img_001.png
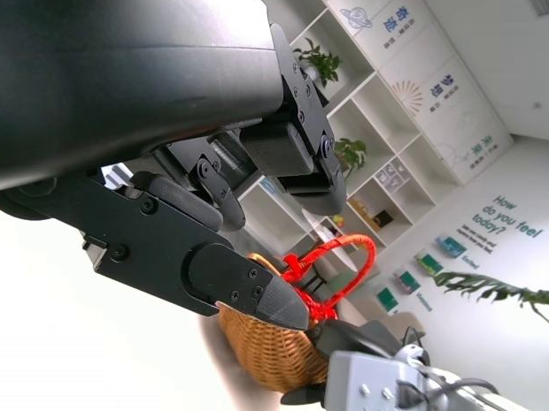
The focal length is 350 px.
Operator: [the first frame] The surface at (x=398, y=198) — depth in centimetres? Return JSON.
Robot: {"result_cm": 397}
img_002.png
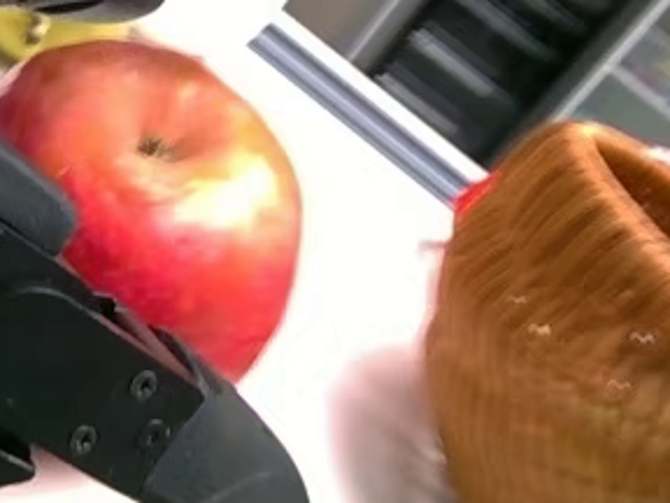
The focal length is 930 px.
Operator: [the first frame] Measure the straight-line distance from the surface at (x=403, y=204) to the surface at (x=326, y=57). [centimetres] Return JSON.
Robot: {"result_cm": 183}
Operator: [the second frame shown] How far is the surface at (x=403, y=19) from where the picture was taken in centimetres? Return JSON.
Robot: {"result_cm": 354}
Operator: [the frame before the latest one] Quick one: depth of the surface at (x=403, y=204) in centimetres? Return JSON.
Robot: {"result_cm": 400}
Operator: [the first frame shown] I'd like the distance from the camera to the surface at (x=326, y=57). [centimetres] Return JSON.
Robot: {"result_cm": 344}
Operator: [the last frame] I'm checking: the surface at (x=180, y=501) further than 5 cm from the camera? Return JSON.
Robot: {"result": true}
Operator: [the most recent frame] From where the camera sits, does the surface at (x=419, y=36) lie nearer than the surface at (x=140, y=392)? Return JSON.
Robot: {"result": false}
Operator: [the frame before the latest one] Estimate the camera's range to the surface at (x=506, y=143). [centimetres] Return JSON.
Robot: {"result_cm": 365}
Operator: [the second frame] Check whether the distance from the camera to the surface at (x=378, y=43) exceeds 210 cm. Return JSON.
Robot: {"result": true}
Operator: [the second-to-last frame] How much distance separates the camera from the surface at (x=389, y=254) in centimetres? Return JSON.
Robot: {"result_cm": 386}
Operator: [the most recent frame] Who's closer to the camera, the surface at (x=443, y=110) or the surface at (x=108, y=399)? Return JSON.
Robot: {"result": "surface at (x=108, y=399)"}
